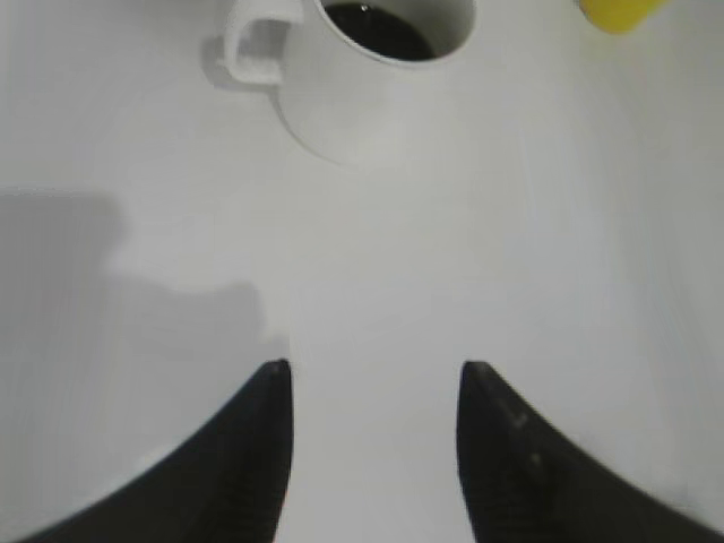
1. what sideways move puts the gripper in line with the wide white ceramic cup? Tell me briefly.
7 millimetres left, more or less.
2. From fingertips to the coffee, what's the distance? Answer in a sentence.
It's 233 millimetres.
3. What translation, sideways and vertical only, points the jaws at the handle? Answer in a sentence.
Move 58 millimetres left and 57 millimetres up to align with the handle.
